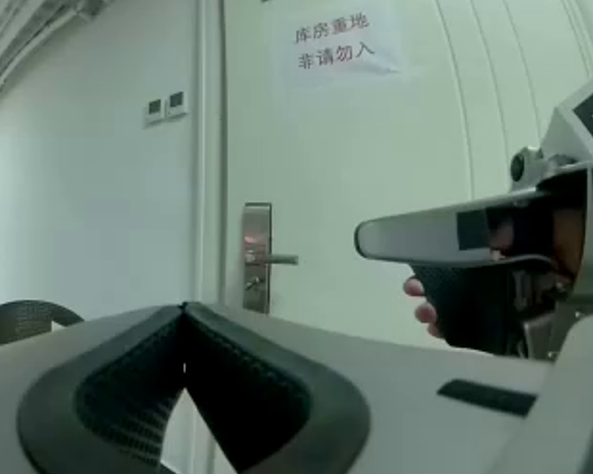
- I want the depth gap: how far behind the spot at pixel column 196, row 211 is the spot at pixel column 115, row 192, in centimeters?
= 15.0
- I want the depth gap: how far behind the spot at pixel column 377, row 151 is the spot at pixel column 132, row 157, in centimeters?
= 30.5
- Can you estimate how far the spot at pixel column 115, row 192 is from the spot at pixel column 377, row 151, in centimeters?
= 96.7
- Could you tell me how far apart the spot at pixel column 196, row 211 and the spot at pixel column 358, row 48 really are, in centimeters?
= 63.7
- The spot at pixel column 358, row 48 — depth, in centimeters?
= 63.2
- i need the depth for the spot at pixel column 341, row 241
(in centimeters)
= 69.2
